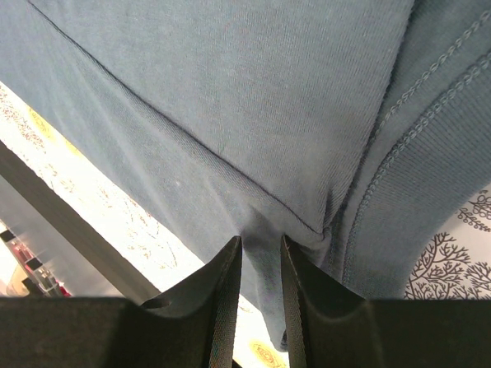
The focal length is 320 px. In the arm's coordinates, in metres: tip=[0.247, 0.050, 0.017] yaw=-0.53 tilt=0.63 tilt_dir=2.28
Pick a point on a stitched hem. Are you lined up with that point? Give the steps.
Stitched hem: at (445, 90)
Spot straight below the gripper: (260, 242)
Error right in the image ≈ 0.052 m
Error up in the image ≈ 0.081 m
Image right, in the arm's axes = (cos(yaw), sin(yaw)) = (cos(-0.53), sin(-0.53)) = (0.863, -0.506)
Image up, in the arm's axes = (-sin(yaw), cos(yaw)) = (0.506, 0.863)
Move = error right * image right + error up * image up = 0.052 * (0.863, -0.506) + 0.081 * (0.506, 0.863) = (0.086, 0.044) m
Target = tip + move = (0.247, 0.050) + (0.086, 0.044) = (0.333, 0.094) m
Distance to move = sqrt(0.086^2 + 0.044^2) = 0.097 m
Lined up (within 0.02 m)? 0.097 >= 0.02, so no
